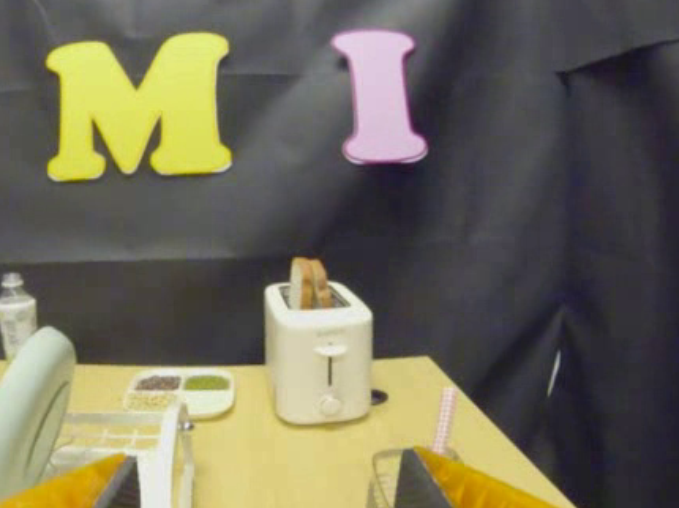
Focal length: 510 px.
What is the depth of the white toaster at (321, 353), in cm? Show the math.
Physical span ≈ 13.4 cm
Endpoints: (265, 355), (371, 352)
Span in pixels = sqrt((371 - 265)^2 + (355 - 352)^2) = 106 px
Distance from the camera = focal length * physical span / span in pixels = 510 * 13.4 / 106 = 64.5 cm
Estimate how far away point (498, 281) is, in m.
1.010
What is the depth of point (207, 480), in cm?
50.3
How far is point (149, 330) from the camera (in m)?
0.954
